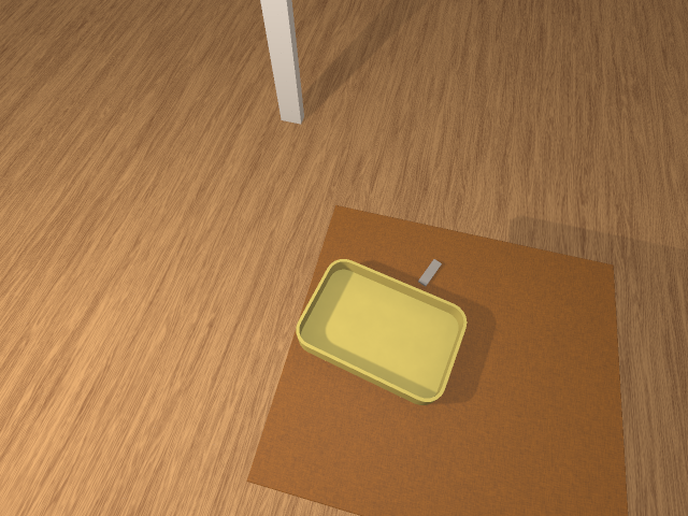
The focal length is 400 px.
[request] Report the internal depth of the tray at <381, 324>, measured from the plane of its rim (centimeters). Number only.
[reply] 4.5
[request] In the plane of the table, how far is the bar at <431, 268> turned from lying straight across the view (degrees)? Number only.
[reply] 53
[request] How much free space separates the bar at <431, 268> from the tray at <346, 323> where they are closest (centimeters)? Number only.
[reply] 3.8
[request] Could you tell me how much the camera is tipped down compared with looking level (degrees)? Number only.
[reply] 63
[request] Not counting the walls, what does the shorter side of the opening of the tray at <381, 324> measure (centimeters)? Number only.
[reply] 22.7
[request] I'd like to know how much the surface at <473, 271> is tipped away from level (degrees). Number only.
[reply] 0
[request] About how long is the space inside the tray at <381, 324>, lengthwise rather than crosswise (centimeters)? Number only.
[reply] 34.3
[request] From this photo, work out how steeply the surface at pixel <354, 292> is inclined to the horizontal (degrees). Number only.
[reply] 0
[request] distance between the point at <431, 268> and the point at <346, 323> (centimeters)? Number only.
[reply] 26.7
